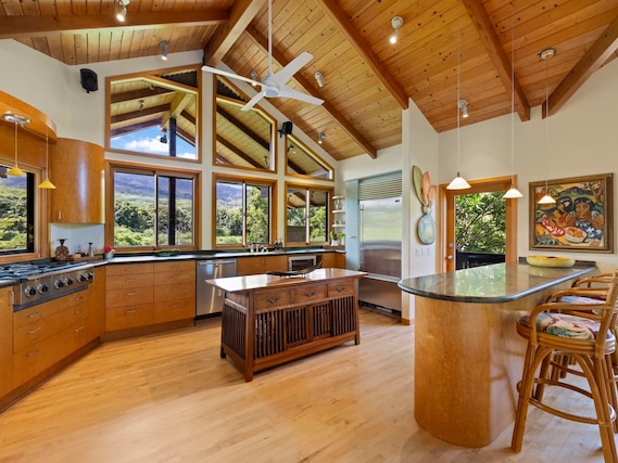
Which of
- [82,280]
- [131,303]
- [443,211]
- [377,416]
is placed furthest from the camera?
[443,211]

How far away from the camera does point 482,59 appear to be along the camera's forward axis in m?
3.47

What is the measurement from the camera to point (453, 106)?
423cm

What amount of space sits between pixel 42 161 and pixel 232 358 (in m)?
3.09

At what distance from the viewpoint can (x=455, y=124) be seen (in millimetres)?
4539

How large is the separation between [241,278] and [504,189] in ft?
11.9

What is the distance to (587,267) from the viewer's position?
321 centimetres

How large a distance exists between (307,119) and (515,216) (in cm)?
365

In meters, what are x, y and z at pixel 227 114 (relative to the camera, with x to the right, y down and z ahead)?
(-1.43, -2.06, 5.43)

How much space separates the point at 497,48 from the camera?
3.26 m

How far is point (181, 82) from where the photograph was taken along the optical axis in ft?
15.9

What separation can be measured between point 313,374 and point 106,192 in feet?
11.9

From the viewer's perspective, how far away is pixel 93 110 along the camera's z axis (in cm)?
405

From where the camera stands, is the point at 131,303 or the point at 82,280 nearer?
the point at 82,280

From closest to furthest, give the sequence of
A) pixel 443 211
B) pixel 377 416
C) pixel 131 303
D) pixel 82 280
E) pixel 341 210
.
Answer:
pixel 377 416 → pixel 82 280 → pixel 131 303 → pixel 443 211 → pixel 341 210

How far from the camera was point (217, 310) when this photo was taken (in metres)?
4.53

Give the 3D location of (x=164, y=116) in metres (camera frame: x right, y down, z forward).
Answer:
(-2.25, -1.79, 4.78)

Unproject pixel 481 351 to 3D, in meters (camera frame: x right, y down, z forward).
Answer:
(1.06, 0.74, 1.93)

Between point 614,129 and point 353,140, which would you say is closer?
point 614,129

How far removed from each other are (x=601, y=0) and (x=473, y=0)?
3.38 ft

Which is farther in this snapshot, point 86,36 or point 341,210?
point 341,210

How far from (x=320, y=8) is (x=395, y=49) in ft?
3.25

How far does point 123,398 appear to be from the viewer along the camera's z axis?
2447 millimetres
